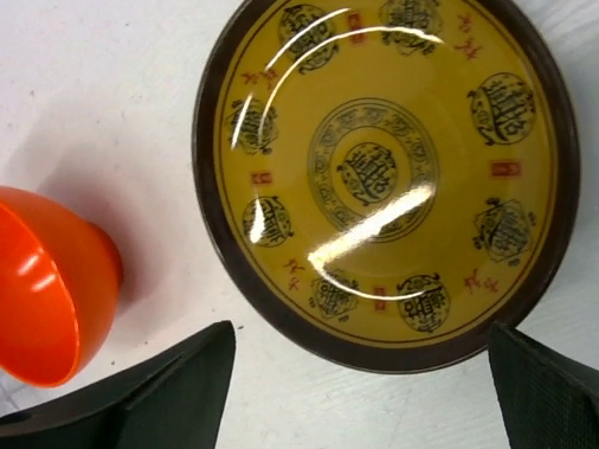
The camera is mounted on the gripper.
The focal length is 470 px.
my fingertips and the yellow patterned plate at (385,146), less than 20 cm apart?
a) No
b) Yes

b) Yes

